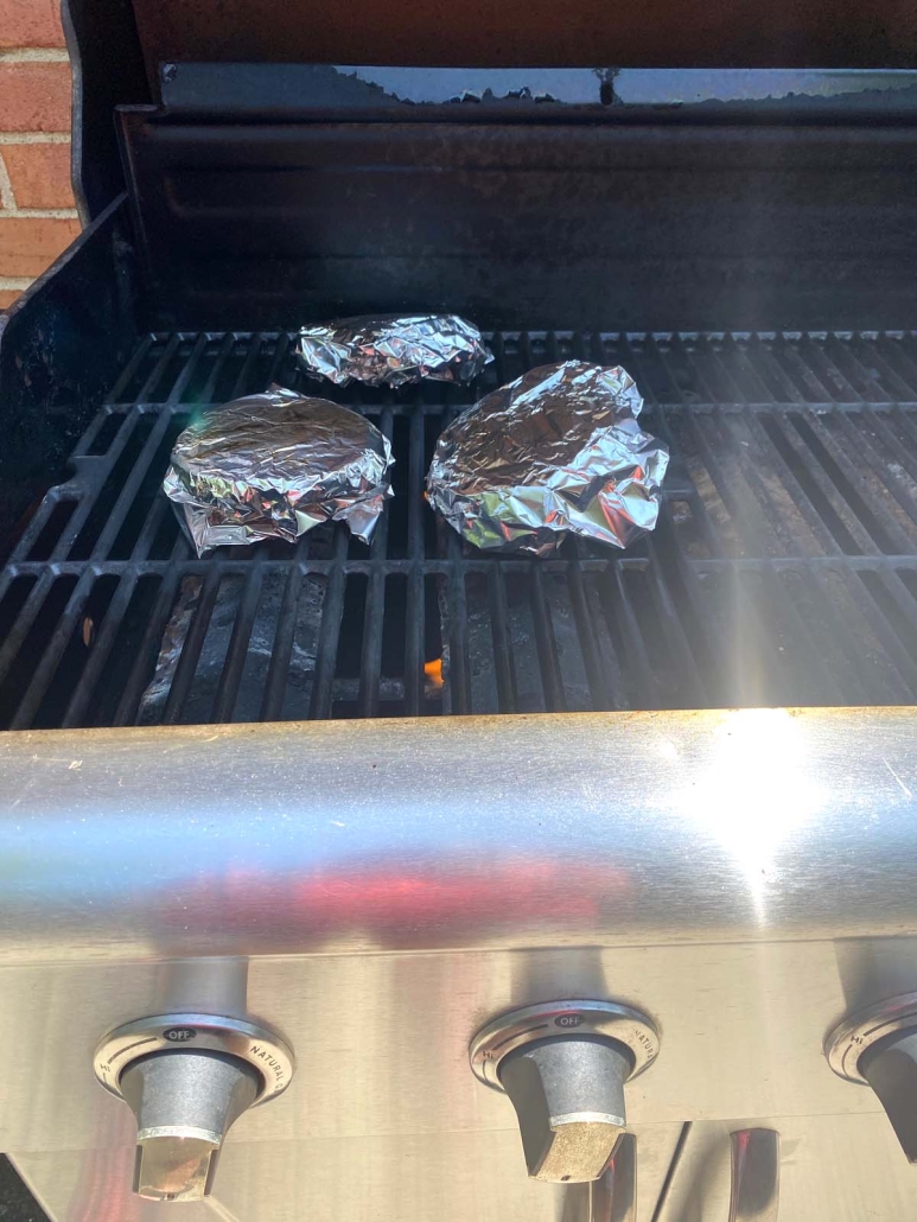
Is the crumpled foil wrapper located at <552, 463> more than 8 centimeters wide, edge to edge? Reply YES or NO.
YES.
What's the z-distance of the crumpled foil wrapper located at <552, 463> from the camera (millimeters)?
Approximately 660 millimeters.
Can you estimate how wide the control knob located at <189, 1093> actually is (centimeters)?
Approximately 5.6 centimeters.
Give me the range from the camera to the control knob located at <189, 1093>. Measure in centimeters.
Approximately 38.7 centimeters.
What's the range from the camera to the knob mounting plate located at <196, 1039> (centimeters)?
Approximately 38.7 centimeters.
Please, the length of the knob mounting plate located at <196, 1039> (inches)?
Approximately 2.7 inches.
